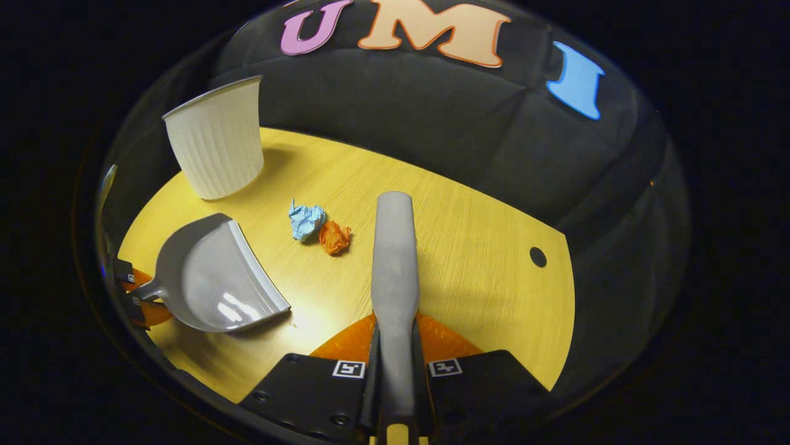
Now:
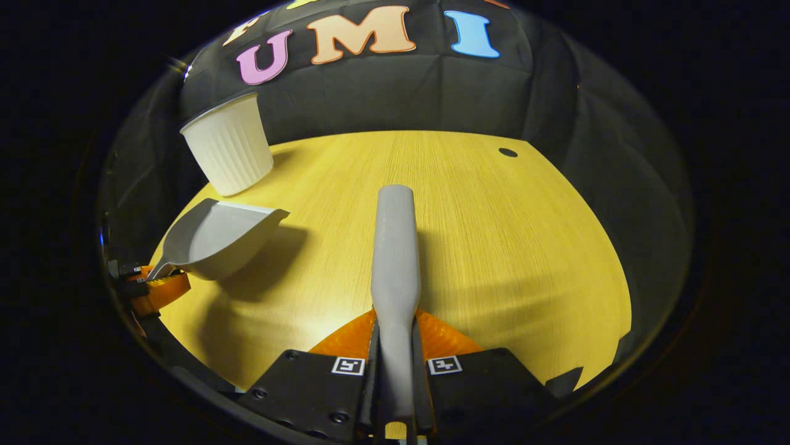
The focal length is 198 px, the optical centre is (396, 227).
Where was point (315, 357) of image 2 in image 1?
on the gripper
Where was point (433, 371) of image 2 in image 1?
on the gripper
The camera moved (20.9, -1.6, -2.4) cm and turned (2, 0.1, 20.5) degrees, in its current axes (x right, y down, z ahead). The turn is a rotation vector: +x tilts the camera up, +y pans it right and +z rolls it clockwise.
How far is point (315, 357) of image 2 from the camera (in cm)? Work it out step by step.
In image 1: it moves with the camera, so can't triangulate
Depth by eye ≈ 6.7 cm
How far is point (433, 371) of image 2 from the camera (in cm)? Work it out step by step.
In image 1: it moves with the camera, so can't triangulate
Depth by eye ≈ 6.0 cm
